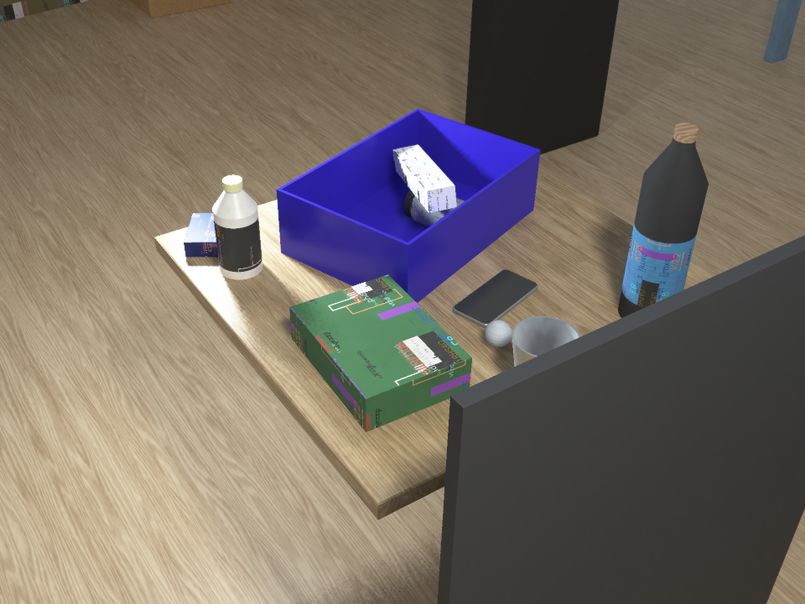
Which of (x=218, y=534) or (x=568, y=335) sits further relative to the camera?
(x=218, y=534)

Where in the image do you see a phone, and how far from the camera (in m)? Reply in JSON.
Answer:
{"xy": [495, 298], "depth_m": 1.451}

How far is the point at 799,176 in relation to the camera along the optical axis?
10.766 feet

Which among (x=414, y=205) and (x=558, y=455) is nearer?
(x=558, y=455)

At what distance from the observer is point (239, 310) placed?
56.25 inches

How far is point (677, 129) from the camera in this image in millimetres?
1250

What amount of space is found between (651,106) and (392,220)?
94.26 inches

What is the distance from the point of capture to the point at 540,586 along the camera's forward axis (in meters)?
1.125

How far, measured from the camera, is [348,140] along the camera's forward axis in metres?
3.446

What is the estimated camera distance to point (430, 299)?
1.461 m

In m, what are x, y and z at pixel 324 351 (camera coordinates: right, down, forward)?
(-0.106, 0.067, 1.270)

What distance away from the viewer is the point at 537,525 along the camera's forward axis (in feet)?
3.417

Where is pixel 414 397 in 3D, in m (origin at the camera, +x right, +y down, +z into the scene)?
(0.016, 0.125, 1.237)

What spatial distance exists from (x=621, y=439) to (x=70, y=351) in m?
1.795

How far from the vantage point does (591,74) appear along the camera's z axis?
3311 mm

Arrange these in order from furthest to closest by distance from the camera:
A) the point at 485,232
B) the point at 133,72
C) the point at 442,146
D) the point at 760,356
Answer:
the point at 133,72 > the point at 442,146 > the point at 485,232 > the point at 760,356

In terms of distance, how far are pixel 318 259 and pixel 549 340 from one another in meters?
0.418

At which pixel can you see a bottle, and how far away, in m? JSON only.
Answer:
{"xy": [237, 231], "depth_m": 1.441}

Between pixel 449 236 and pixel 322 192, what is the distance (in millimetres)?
255
